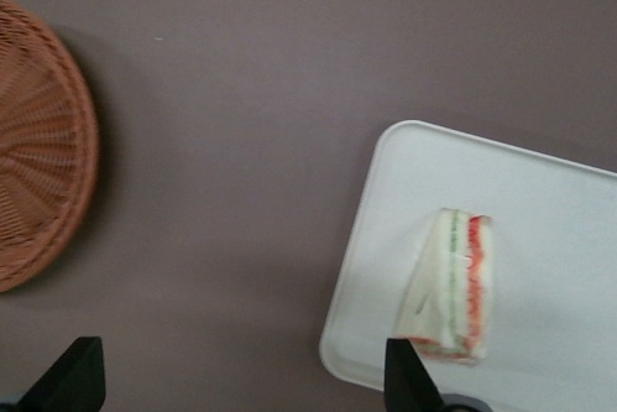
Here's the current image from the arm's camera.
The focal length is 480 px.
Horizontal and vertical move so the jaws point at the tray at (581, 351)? 0.304 m right; 0.153 m down
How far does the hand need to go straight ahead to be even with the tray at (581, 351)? ~0.278 m
